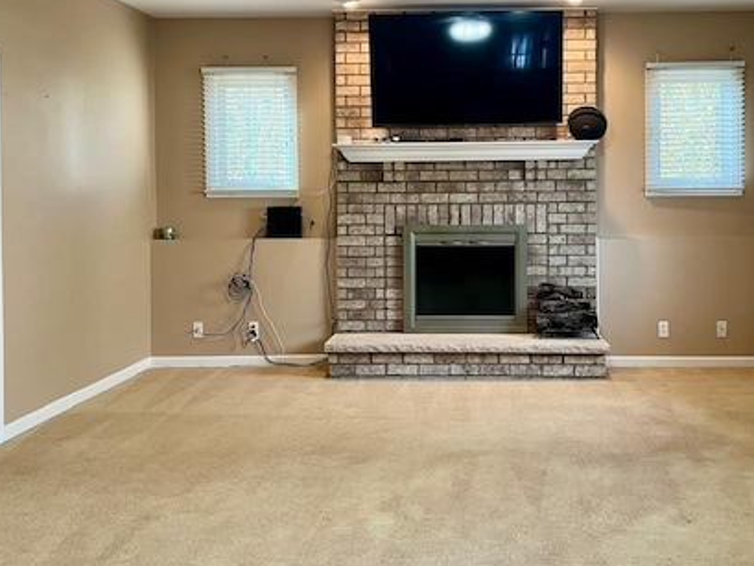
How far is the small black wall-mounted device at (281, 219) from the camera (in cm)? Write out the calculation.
Endpoints: (264, 221), (303, 221)
Physical size ≈ 29.2 cm
Size in pixels = 303 − 264 = 39 px
Focal length ≈ 770 px
Distance from the camera = focal length × physical size / size in pixels = 770 × 29.2 / 39 = 576.5 cm
